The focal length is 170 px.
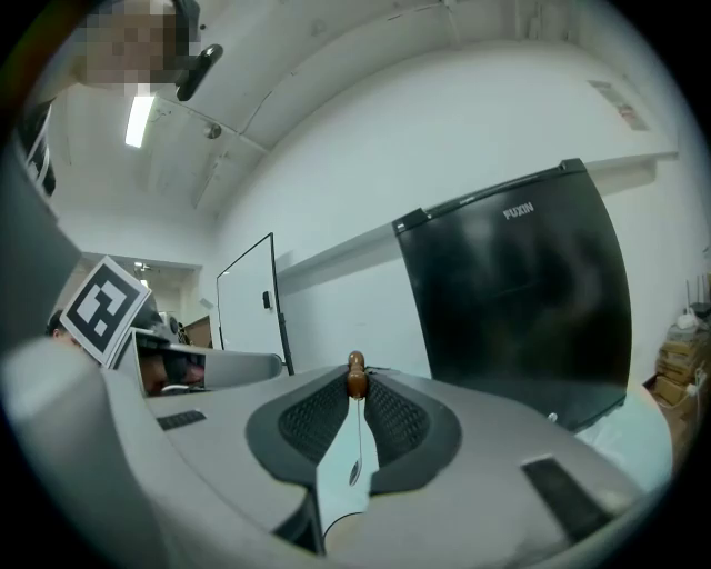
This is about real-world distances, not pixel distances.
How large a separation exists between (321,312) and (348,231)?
2.012 feet

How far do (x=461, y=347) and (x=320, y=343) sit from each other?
1113 millimetres

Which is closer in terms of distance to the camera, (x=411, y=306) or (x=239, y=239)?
(x=411, y=306)

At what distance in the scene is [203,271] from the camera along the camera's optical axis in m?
2.020

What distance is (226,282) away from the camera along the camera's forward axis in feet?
4.738

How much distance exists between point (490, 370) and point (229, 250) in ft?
8.215

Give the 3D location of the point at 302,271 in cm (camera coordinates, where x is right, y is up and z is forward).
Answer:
(-43.4, 8.0, 131.1)

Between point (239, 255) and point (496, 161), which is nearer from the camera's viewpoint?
point (496, 161)

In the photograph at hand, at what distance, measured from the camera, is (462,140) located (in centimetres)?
63.0

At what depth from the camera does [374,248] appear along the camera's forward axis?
3.334 ft

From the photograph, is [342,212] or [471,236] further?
[342,212]

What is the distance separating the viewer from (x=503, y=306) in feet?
0.665

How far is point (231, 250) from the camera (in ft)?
5.838

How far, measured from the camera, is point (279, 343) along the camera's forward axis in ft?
3.168

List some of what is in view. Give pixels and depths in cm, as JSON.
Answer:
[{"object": "spoon", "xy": [356, 383], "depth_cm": 9.2}]

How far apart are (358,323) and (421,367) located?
1.491ft

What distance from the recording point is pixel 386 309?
96.1 cm

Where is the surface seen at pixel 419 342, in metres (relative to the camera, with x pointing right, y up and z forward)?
(0.340, -0.332, 0.849)
